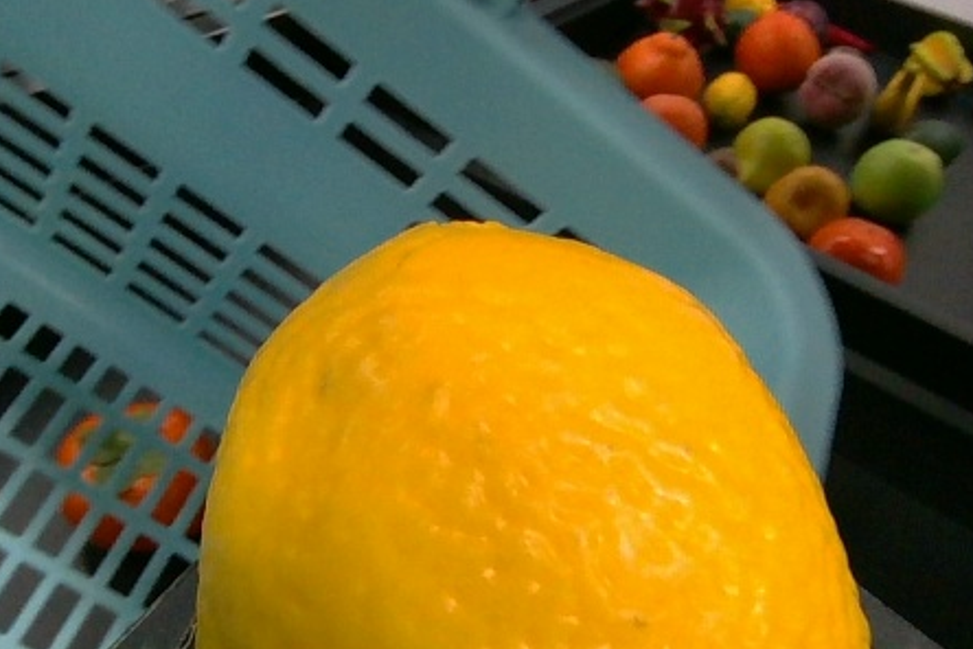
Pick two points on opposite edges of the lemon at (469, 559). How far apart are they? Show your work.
Physical span ≈ 5.3 cm
Opposite edges: (202, 559), (844, 559)
Apparent span = 844 − 202 = 642 px
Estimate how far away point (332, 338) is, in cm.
7.2
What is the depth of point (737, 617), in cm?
6.3
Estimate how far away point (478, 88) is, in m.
0.20
